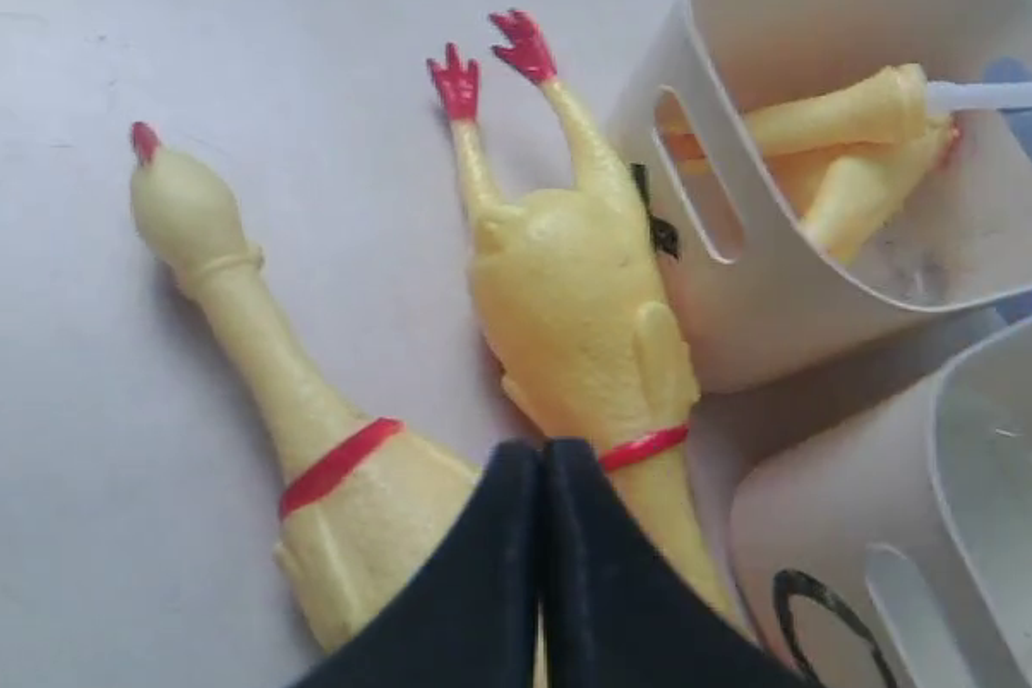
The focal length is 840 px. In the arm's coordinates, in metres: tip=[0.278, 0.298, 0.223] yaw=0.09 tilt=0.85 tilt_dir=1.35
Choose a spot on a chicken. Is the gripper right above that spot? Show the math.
Chicken: at (580, 325)
Where the gripper would land: (337, 599)
Offset right in the image ≈ 0.083 m
Offset up in the image ≈ 0.104 m
Image right, in the arm's axes = (cos(yaw), sin(yaw)) = (cos(0.09), sin(0.09)) = (0.996, 0.090)
Image up, in the arm's axes = (-sin(yaw), cos(yaw)) = (-0.090, 0.996)
Move = offset right × image right + offset up × image up = 0.083 × (0.996, 0.090) + 0.104 × (-0.090, 0.996) = (0.073, 0.111) m
Target = tip + move = (0.278, 0.298) + (0.073, 0.111) = (0.351, 0.409) m
Length of the move = √(0.073² + 0.111²) = 0.133 m
Lined up (within 0.02 m)? 0.133 ≥ 0.02, so no
